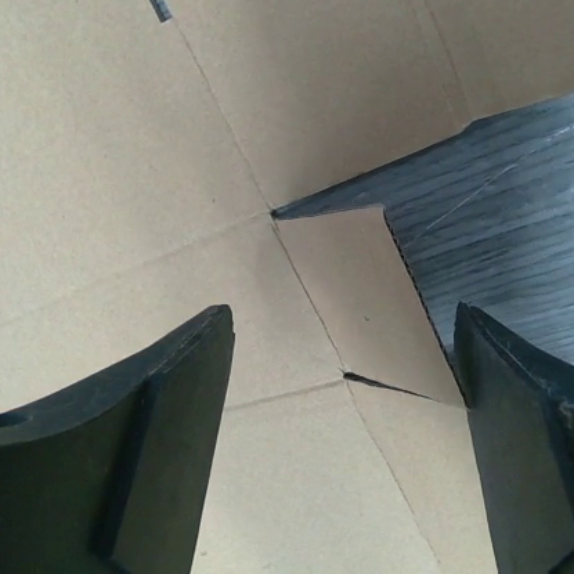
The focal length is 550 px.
how far left-right is the box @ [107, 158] relative to the hand -> Left by 7.5 cm.
How much more forward travel do the fingers need to be level with the box? -> Approx. 5.1 cm.
